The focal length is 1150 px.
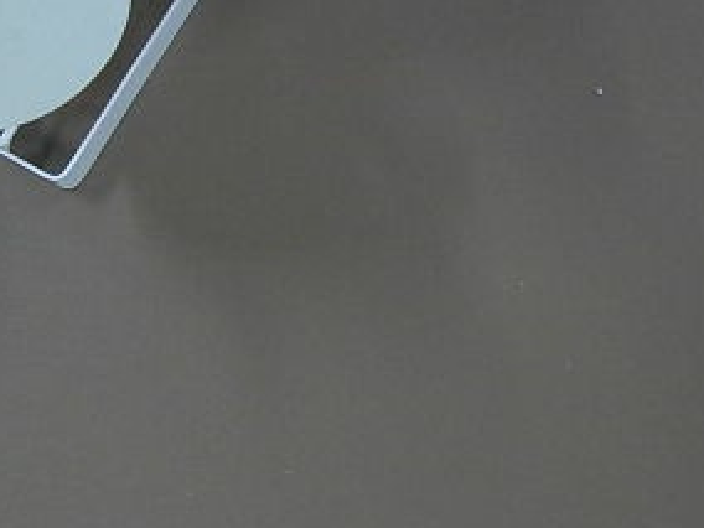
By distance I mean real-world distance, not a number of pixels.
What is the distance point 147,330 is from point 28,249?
0.050m

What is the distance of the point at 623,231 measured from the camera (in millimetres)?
389

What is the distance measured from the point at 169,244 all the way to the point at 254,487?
3.41 inches

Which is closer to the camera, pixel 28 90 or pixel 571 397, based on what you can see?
pixel 28 90

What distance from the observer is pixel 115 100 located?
40.2cm

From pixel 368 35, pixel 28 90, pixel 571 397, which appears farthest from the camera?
pixel 368 35

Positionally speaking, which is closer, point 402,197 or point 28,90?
point 28,90

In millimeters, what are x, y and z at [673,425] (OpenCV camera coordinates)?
(106, 54, 378)

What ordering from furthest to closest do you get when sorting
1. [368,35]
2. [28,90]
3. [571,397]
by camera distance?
[368,35] > [571,397] > [28,90]

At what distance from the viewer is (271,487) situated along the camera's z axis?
0.386 m

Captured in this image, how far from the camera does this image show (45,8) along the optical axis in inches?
11.63

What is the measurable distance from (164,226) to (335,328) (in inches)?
2.70

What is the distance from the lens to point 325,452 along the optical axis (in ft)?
1.268

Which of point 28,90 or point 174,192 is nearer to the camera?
point 28,90

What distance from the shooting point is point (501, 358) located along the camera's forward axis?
386mm

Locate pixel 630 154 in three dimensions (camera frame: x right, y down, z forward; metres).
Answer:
(0.097, -0.038, 0.393)

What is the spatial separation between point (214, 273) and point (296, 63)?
0.079 m

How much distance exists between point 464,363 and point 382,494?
0.165 feet

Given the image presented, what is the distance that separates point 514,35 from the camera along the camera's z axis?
40.3cm

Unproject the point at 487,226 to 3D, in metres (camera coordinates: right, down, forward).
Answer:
(0.046, -0.013, 0.393)

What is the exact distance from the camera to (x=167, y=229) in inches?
15.86

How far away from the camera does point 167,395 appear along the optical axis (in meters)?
0.394

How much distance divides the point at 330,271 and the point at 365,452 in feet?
0.202
